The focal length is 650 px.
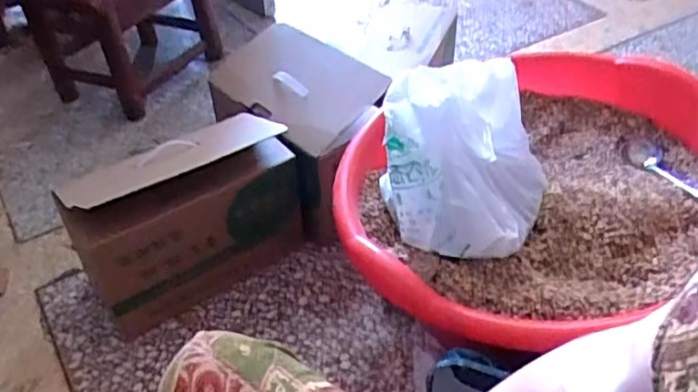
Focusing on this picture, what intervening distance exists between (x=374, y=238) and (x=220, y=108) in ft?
2.289

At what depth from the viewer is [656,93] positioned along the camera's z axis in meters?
1.156

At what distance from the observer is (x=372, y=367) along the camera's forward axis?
3.558 ft

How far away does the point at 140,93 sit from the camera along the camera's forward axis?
190.7 cm

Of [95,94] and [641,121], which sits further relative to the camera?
[95,94]

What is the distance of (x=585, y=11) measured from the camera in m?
1.780

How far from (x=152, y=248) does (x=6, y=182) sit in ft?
2.214

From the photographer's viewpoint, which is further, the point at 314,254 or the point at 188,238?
the point at 314,254

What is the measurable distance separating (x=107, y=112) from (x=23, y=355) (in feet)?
2.940

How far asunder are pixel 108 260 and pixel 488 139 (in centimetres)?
64.9

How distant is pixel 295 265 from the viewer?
1.323 meters

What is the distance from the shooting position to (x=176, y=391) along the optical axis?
1.683ft

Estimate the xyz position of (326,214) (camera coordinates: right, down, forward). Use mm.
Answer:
(-48, 40, 1373)

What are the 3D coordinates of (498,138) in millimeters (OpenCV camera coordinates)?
(217, -84, 936)

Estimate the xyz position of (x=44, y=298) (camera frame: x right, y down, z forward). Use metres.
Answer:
(-0.601, 0.202, 1.273)

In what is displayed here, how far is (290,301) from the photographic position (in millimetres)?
1247

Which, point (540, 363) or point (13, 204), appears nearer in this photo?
point (540, 363)

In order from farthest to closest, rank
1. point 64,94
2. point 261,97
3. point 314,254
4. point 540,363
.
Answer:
point 64,94 > point 261,97 > point 314,254 > point 540,363

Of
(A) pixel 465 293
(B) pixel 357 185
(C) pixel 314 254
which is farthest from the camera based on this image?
(C) pixel 314 254

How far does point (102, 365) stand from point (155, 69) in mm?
1322

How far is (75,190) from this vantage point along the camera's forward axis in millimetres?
1188

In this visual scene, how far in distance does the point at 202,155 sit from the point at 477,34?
1084mm

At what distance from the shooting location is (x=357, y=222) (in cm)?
91.4
